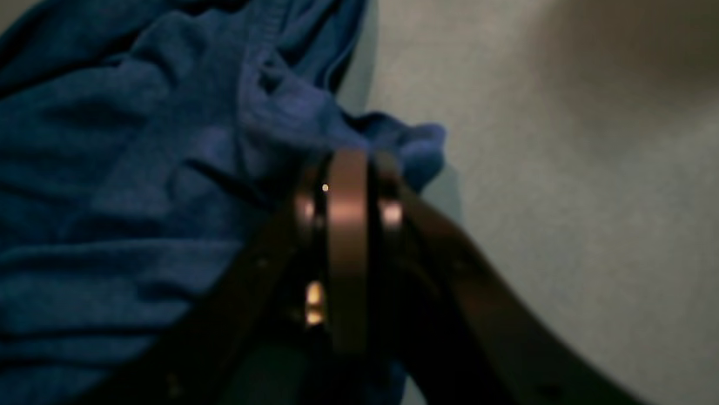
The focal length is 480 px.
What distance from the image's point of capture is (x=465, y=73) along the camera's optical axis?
0.196m

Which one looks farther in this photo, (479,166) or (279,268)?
(479,166)

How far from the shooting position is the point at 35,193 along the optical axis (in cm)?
23.6

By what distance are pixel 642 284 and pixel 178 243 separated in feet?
0.600

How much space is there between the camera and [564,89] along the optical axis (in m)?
0.181

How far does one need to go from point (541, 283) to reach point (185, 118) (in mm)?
171

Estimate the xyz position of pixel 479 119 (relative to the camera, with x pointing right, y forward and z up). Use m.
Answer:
(0.047, 0.189, 0.033)

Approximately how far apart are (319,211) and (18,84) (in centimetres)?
24.9

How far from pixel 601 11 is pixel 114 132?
0.222 metres

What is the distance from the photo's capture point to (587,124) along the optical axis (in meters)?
0.176

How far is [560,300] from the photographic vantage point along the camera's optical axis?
164mm

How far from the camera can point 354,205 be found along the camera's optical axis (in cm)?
9.5

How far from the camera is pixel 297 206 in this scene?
0.096 meters

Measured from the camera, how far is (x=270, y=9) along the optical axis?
197 mm

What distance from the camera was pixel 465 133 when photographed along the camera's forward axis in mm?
190

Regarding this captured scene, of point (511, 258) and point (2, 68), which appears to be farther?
point (2, 68)

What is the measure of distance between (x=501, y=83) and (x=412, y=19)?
51 millimetres

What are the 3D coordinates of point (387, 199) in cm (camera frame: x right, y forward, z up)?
(0.6, 9.7, 0.1)

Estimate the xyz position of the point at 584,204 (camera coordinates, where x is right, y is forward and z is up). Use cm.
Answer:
(8.0, 16.9, -0.1)

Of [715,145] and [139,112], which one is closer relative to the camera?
[715,145]

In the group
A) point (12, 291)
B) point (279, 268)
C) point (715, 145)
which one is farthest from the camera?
point (12, 291)

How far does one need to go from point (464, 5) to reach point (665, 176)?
10.4 cm

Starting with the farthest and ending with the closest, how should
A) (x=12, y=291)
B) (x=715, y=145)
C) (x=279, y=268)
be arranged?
(x=12, y=291) → (x=715, y=145) → (x=279, y=268)
